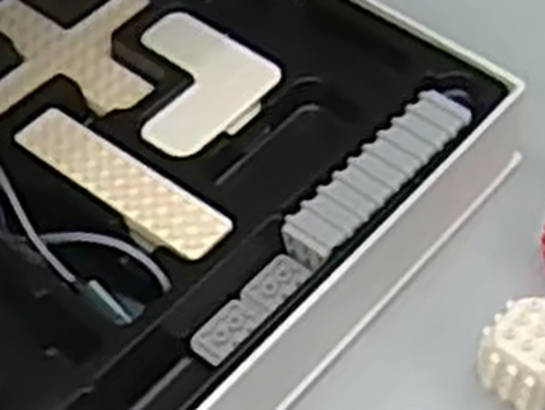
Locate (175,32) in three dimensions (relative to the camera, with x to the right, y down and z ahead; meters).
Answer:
(-0.044, -0.078, 0.525)

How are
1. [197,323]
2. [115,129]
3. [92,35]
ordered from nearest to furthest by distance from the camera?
[197,323] < [115,129] < [92,35]

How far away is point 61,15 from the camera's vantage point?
1.786 ft

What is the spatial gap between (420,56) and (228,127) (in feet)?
0.305

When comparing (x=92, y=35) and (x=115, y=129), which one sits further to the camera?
(x=92, y=35)

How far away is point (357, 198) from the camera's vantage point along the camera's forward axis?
45.9cm

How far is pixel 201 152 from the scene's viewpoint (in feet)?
1.569

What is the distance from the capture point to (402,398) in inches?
17.96

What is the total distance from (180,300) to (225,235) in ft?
0.103

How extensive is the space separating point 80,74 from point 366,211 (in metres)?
0.155

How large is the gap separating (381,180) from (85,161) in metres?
0.123

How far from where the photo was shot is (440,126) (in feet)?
1.581

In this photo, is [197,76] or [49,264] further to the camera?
[197,76]

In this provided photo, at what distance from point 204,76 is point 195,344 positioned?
127 mm

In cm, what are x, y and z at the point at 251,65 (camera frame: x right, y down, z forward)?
(-0.9, -6.2, 51.0)

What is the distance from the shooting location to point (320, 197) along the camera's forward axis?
0.463 m

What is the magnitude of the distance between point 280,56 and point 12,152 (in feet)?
0.405

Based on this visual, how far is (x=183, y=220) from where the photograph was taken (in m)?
0.460

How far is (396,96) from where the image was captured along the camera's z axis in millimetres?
496

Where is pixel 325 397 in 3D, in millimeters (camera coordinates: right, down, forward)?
(21, 76, 456)

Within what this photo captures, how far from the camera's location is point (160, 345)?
442 millimetres

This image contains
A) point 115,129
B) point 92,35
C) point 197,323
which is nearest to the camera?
point 197,323

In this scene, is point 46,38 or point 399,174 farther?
point 46,38
